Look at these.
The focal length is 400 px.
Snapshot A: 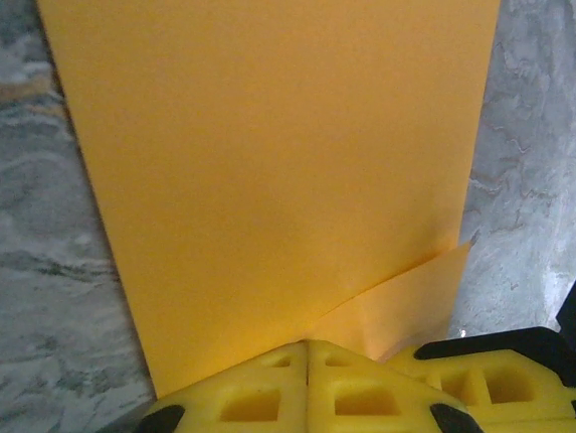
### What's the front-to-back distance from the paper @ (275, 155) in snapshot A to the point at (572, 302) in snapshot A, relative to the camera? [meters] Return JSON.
{"answer_m": 0.054}

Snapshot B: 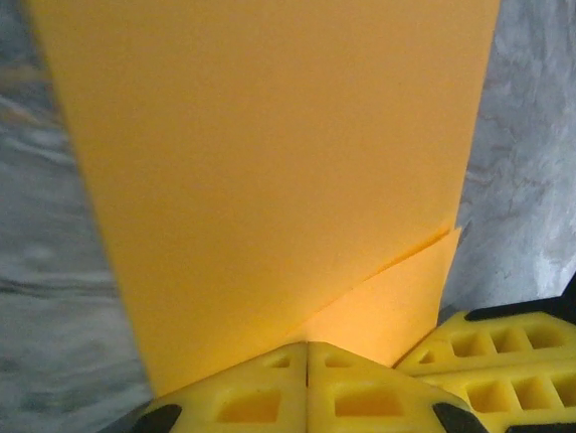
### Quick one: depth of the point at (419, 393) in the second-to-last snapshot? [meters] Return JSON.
{"answer_m": 0.065}

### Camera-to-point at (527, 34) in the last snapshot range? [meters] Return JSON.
{"answer_m": 0.131}

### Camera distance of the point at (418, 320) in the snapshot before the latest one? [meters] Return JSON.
{"answer_m": 0.131}

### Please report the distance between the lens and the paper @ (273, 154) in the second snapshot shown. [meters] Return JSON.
{"answer_m": 0.069}

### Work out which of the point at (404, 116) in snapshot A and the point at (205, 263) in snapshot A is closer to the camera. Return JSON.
{"answer": "point at (205, 263) in snapshot A"}

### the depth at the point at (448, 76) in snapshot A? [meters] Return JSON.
{"answer_m": 0.100}

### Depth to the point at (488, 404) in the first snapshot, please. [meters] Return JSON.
{"answer_m": 0.092}

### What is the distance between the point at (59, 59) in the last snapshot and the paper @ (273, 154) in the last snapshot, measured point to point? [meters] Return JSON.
{"answer_m": 0.035}

